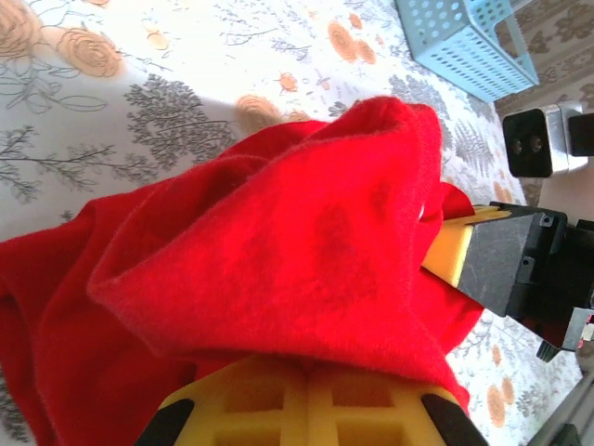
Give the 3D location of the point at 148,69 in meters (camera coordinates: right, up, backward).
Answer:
(-0.086, 0.087, -0.203)

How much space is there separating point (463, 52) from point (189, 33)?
390mm

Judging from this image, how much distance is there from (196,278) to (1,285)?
10.7cm

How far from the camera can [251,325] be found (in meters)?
0.062

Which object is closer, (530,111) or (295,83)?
(530,111)

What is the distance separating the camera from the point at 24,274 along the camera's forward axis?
0.125m

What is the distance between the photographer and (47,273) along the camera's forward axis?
129mm

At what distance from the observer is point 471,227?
191 millimetres

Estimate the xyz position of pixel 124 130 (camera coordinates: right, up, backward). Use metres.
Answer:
(-0.089, 0.047, -0.183)

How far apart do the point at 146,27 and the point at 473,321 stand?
0.866ft

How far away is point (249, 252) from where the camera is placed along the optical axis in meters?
0.063

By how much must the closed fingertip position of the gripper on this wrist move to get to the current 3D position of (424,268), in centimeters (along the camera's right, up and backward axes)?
(6.9, 0.9, -11.3)

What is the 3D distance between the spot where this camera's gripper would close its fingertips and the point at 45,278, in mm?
101

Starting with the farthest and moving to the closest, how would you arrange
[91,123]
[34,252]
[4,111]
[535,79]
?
[535,79] → [91,123] → [4,111] → [34,252]

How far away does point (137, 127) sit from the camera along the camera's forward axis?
189 mm

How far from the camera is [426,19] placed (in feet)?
1.493

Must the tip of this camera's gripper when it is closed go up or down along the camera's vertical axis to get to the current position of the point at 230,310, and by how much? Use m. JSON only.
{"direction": "up", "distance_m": 0.019}

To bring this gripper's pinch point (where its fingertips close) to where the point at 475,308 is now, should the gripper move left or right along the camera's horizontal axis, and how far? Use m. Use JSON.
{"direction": "right", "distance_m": 0.104}

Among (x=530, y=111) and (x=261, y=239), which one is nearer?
(x=261, y=239)

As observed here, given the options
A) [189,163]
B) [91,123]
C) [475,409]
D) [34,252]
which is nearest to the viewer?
[34,252]

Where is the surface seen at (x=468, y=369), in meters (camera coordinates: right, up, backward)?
(0.162, -0.140, -0.346)

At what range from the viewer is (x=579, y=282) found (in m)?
0.180

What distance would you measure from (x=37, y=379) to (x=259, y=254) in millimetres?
111

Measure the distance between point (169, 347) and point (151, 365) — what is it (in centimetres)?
8.4

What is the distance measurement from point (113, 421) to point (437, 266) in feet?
0.545

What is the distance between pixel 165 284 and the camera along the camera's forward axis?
2.42 inches

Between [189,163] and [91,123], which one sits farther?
[189,163]
